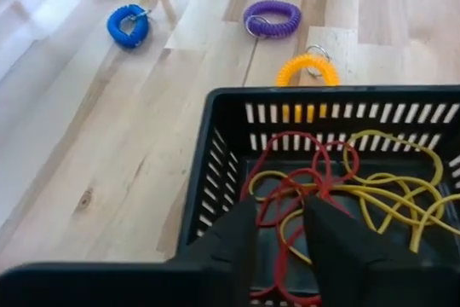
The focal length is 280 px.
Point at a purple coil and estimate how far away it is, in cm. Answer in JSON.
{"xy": [262, 29], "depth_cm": 25.9}
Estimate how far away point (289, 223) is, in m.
0.16
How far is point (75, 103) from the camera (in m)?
0.24
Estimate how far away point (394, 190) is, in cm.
17.0
